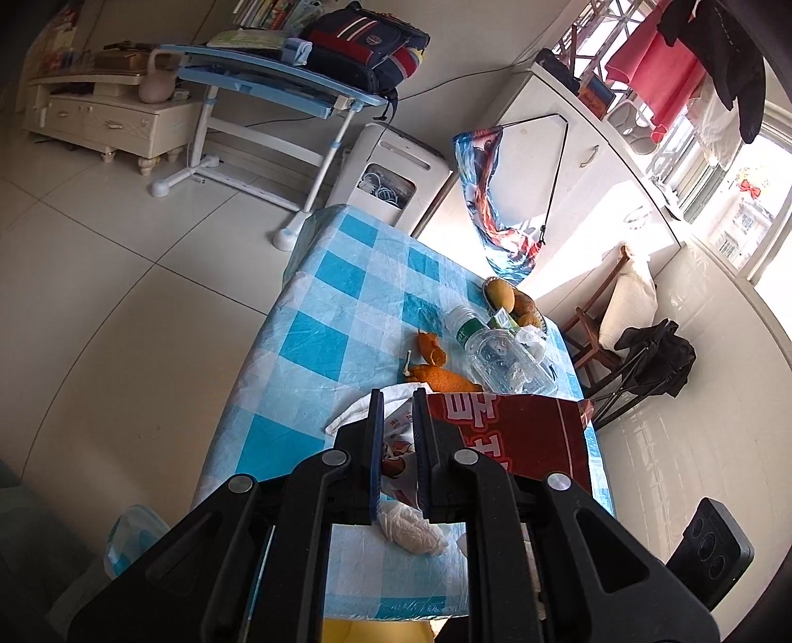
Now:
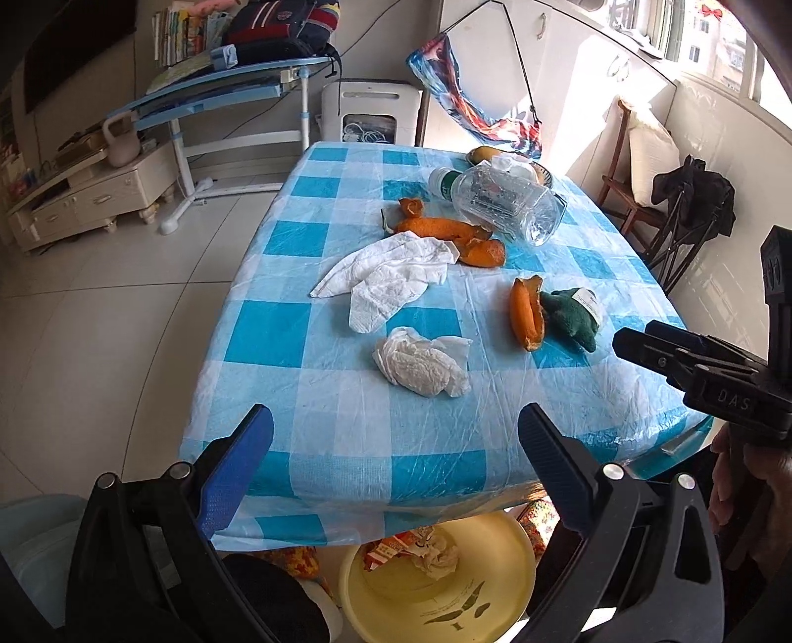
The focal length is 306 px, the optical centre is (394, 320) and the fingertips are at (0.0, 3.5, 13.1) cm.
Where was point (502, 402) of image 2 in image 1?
[463, 562]
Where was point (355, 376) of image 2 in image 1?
[357, 529]
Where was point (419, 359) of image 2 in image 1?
[418, 528]
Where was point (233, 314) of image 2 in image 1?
[243, 430]
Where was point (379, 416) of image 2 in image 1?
[375, 566]
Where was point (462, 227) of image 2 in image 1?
[468, 387]
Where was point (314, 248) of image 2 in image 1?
[331, 367]
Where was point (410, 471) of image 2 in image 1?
[392, 608]
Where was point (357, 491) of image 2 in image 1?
[347, 616]
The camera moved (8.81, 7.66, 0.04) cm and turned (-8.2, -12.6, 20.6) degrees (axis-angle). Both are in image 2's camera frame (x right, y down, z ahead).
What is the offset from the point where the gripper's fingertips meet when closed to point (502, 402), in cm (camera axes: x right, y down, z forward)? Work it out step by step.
Same point in image 1: (463, 562)
Lens distortion: too large to triangulate
Estimated depth ≈ 18.7 cm
Right of the camera ≈ 7.1 cm
Down from the camera ≈ 5.4 cm
Offset = (right, down, depth) − fingertips = (7.1, 5.4, 18.7) − (0.0, 3.5, 13.1) = (7.1, 1.9, 5.6) cm
Would closing now pinch that exact spot? no
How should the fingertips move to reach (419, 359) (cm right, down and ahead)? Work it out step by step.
Same point in image 1: (418, 528)
Lens distortion: too large to triangulate
Estimated depth ≈ 18.5 cm
Right of the camera = (x − centre x) × depth / focal length = (419 − 394) × 18.5 / 306 = 1.5 cm
Down from the camera = (y − centre y) × depth / focal length = (359 − 320) × 18.5 / 306 = 2.4 cm
Offset = (right, down, depth) − fingertips = (1.5, 2.4, 18.5) − (0.0, 3.5, 13.1) = (1.5, -1.1, 5.4) cm
Would closing now pinch that exact spot? no
